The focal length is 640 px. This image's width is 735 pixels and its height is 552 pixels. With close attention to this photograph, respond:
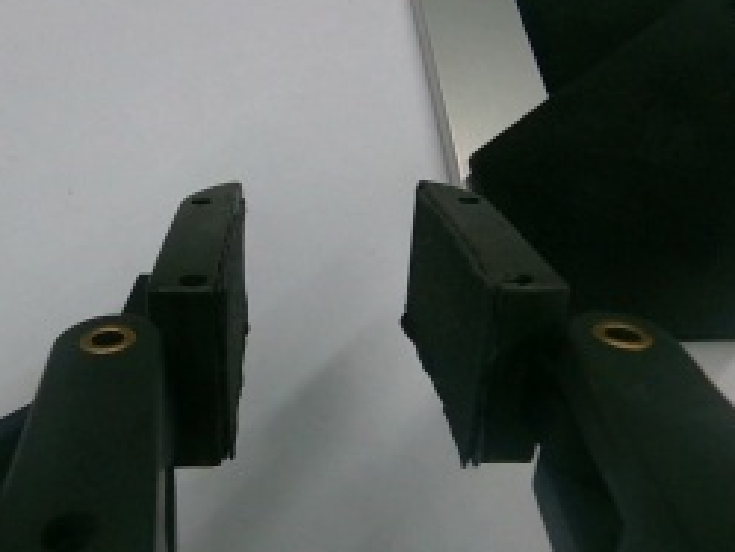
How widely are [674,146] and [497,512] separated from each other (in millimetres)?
113

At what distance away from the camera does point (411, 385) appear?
0.443 feet

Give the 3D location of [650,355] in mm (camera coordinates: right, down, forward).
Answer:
(31, 9, 76)

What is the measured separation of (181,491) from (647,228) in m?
0.124

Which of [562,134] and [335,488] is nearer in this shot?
[335,488]

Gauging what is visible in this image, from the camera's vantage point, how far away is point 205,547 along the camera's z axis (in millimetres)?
111

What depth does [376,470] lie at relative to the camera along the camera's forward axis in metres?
0.124

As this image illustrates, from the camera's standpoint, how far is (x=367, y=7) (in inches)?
7.86

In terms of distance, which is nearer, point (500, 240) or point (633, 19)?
point (500, 240)

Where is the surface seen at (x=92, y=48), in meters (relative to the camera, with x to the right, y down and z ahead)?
(-0.079, -0.065, 0.175)

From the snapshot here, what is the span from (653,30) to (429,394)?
14.5 cm

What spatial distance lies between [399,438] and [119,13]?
5.85 inches

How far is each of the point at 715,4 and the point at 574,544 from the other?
0.680 ft

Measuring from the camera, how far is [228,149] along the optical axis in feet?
0.532

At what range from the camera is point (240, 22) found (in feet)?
0.619

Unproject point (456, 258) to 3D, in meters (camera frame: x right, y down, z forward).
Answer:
(0.012, -0.003, 0.093)

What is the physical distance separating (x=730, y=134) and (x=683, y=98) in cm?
1.6

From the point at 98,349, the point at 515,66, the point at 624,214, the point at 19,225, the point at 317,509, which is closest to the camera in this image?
the point at 98,349

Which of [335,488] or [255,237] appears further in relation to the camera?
[255,237]

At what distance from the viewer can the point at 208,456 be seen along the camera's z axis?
84 millimetres

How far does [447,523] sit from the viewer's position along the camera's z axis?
0.121 m

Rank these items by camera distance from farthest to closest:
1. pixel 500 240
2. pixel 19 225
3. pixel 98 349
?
pixel 19 225 → pixel 500 240 → pixel 98 349

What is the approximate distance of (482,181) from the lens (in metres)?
0.165
